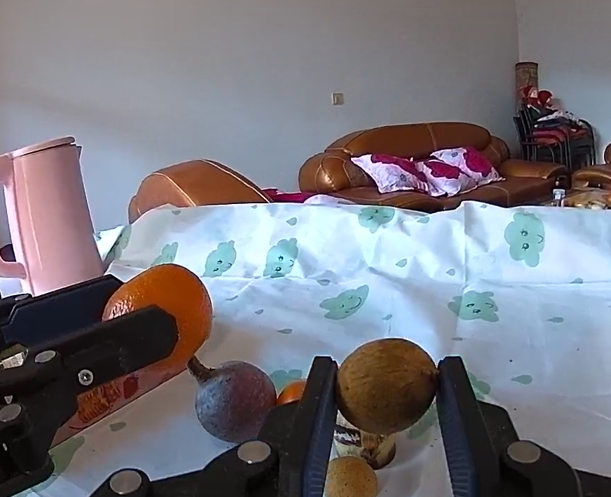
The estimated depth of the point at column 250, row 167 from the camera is 2.82 m.
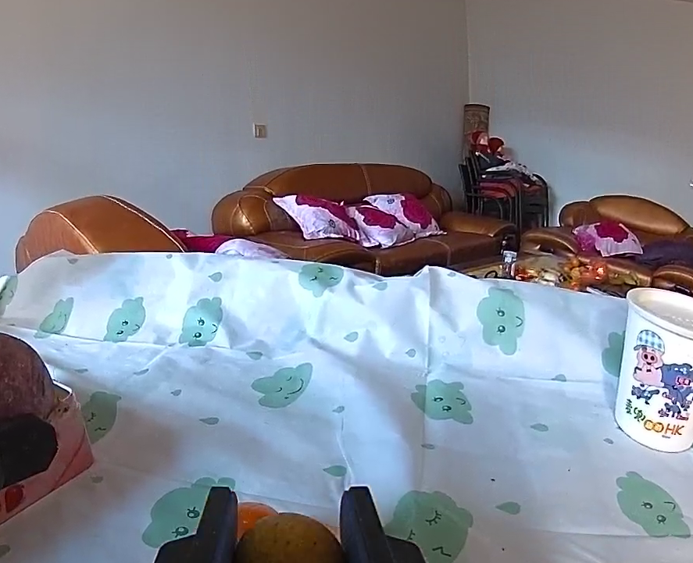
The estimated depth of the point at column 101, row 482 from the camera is 0.23 m.
